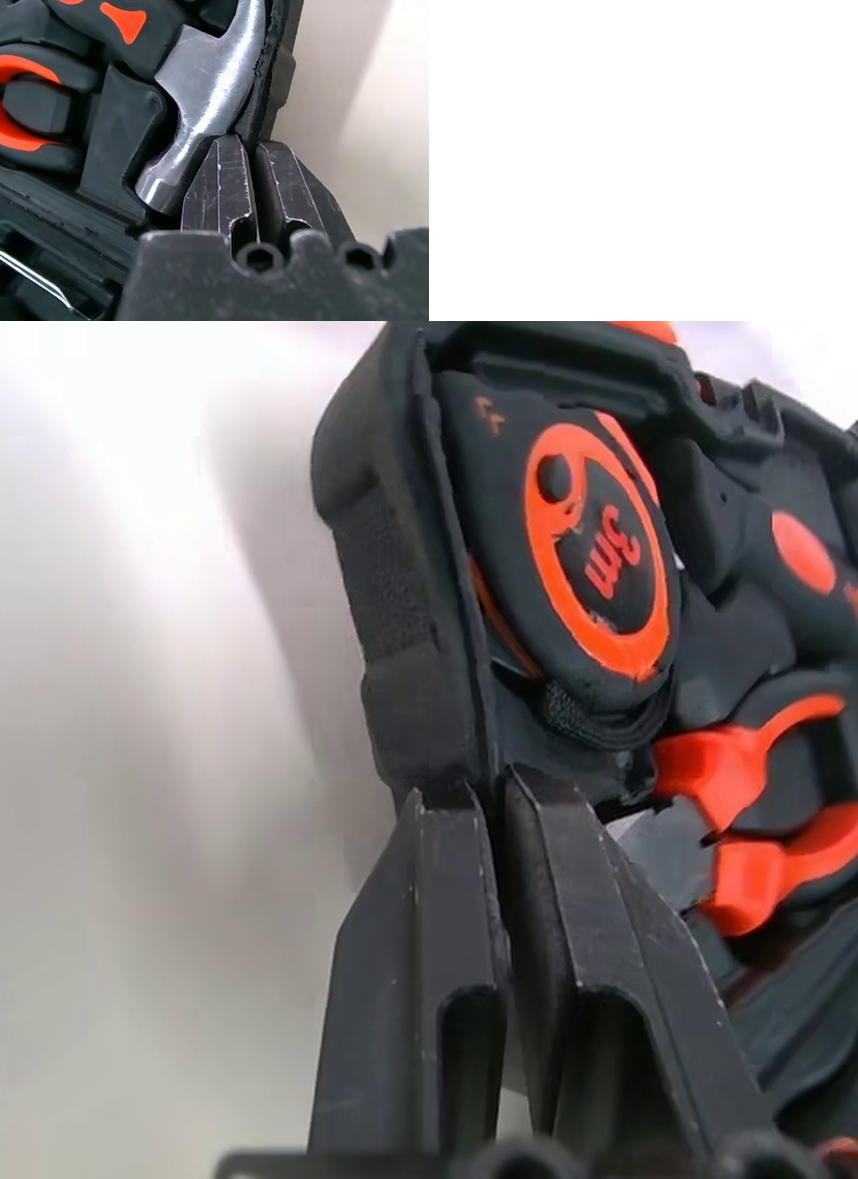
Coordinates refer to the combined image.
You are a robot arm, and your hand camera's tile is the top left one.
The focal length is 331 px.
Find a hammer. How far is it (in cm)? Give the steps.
Position in the image: (211, 80)
Endpoints: (169, 54), (246, 99)
Apparent size = √((246 − 169)² + (99 − 54)²) = 89 px
True size ≈ 3.1 cm
Depth = focal length × true size / apparent size = 331 × 3.1 / 89 = 11.5 cm
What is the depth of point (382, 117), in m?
0.130
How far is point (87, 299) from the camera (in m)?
0.137
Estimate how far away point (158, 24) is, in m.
0.112
